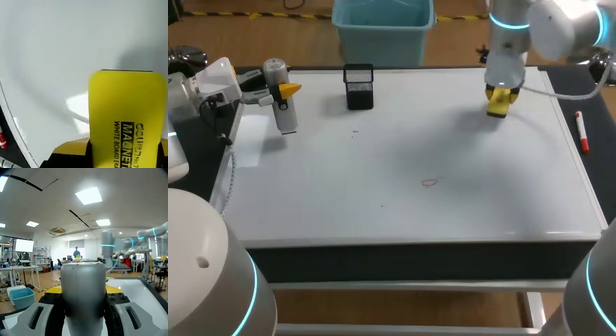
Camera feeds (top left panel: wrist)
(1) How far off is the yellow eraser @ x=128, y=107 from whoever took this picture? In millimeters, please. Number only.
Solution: 86
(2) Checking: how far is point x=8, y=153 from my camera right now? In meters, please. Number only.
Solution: 0.240
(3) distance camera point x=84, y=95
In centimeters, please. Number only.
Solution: 16.5
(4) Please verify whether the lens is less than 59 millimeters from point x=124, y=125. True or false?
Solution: False.
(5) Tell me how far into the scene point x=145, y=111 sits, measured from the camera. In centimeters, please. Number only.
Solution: 8.3
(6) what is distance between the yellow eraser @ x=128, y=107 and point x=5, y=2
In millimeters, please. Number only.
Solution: 230
